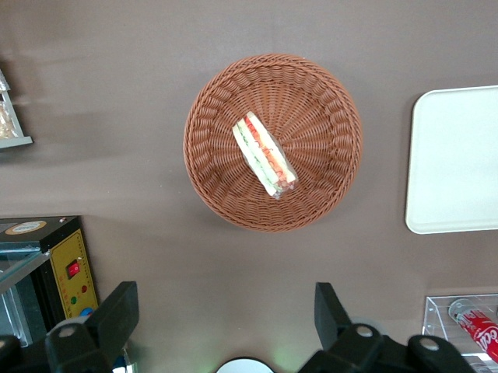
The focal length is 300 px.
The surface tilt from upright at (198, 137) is 29 deg.
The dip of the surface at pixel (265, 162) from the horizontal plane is 43 deg.
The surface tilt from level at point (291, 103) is 5 deg.
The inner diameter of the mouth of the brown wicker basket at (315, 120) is 0.275 m.
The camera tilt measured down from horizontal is 74 deg.
